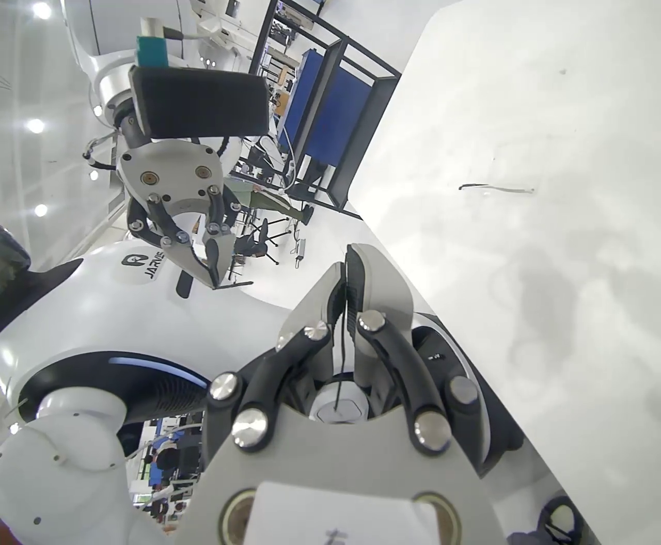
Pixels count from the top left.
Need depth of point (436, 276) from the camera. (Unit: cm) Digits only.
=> 45
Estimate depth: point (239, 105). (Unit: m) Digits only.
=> 0.13
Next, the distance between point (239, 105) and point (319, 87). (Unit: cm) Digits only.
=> 146
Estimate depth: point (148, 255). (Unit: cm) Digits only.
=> 38
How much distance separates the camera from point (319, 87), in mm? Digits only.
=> 1309
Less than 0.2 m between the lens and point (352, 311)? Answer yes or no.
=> yes
